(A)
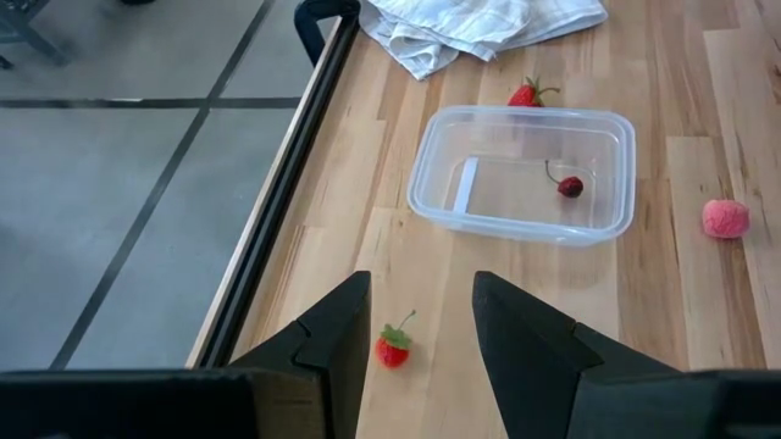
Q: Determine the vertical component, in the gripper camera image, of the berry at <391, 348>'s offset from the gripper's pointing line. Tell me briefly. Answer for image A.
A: 14.6 centimeters down in the tool frame.
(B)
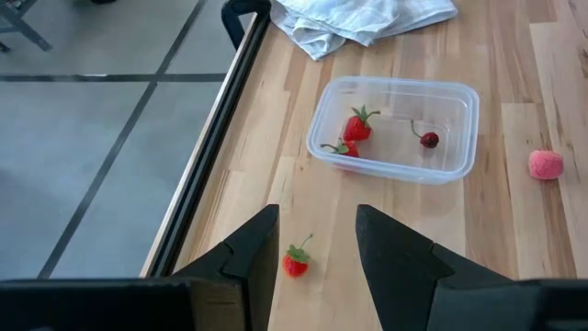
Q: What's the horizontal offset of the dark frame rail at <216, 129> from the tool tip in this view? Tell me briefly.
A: Roughly 13.0 centimeters left for the dark frame rail at <216, 129>.
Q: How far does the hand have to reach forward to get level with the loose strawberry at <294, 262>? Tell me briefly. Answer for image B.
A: 16.5 centimeters from the fingertips.
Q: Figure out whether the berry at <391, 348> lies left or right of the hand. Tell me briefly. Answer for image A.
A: I'd say left.
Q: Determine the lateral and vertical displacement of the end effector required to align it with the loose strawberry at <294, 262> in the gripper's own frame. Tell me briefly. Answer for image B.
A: You'd go 1.3 centimeters left and 14.5 centimeters down.
